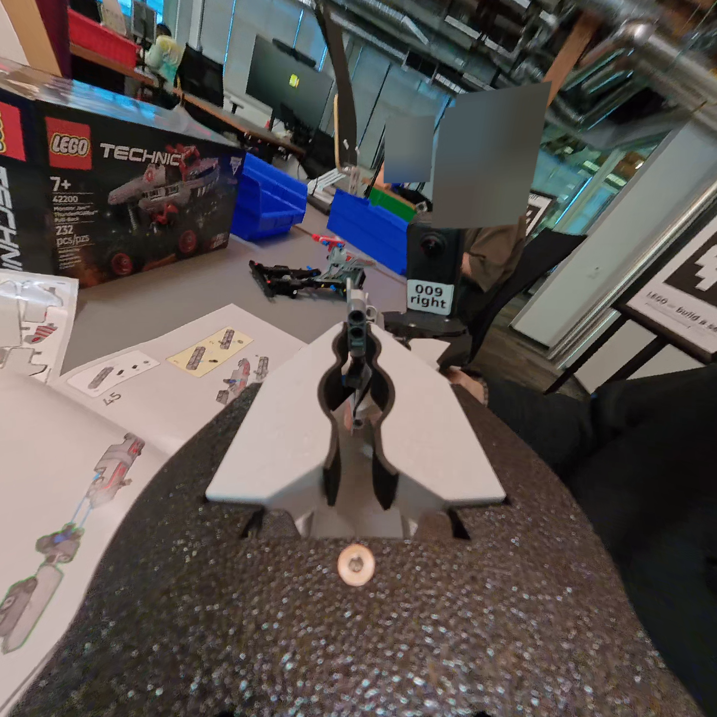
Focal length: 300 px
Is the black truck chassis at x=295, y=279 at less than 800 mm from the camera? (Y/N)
Y
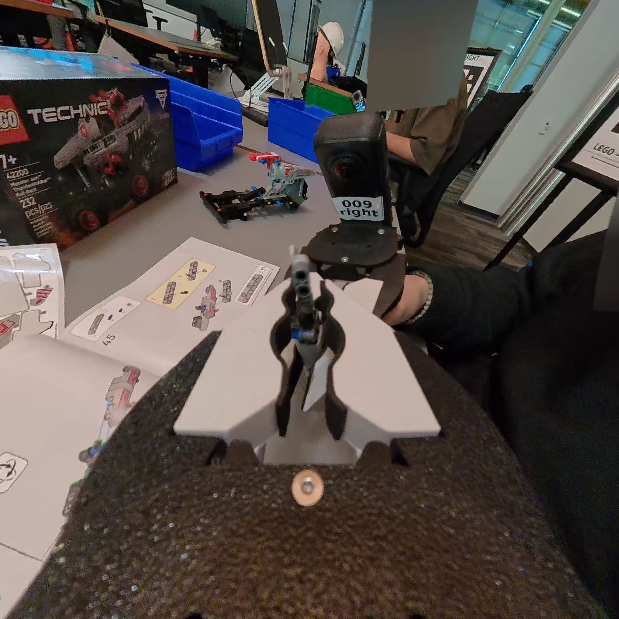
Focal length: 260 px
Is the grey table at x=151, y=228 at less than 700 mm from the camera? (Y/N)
Y
